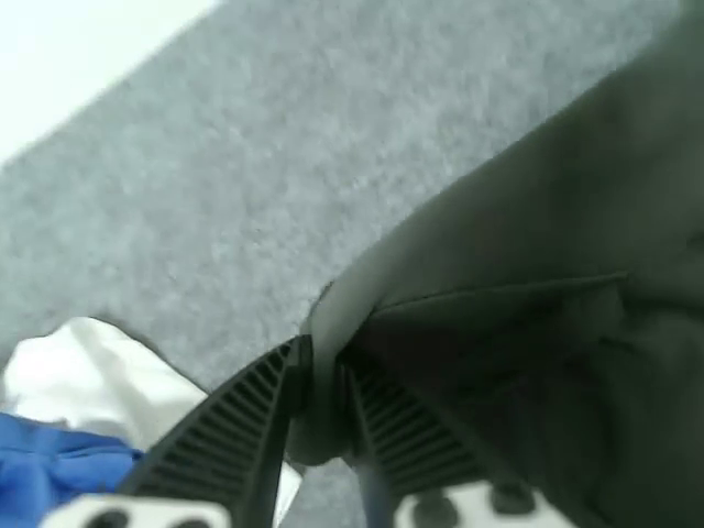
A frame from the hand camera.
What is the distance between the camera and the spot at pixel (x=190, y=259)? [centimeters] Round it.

About 23 cm

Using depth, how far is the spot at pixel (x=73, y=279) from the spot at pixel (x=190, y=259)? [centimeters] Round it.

About 7 cm

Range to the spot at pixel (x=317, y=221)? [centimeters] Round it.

About 21 cm

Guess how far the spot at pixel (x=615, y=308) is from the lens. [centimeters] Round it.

About 15 cm

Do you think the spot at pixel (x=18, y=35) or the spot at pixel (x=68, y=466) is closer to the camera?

The spot at pixel (x=68, y=466)

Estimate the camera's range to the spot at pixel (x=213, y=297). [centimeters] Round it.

About 22 cm

